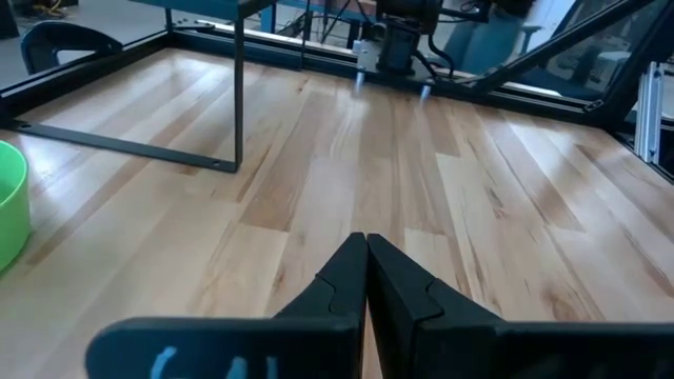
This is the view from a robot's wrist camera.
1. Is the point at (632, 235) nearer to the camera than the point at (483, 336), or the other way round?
I'd say the point at (483, 336).
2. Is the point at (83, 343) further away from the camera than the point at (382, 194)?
No
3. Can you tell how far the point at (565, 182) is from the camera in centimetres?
38.9 centimetres or so.
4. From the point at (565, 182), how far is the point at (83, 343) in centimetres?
My estimate is 45.2 centimetres.
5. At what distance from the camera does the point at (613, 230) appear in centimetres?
It's 32.6 centimetres away.
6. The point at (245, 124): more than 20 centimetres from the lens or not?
Yes
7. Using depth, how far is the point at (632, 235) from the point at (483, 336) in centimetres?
It's about 38.7 centimetres.
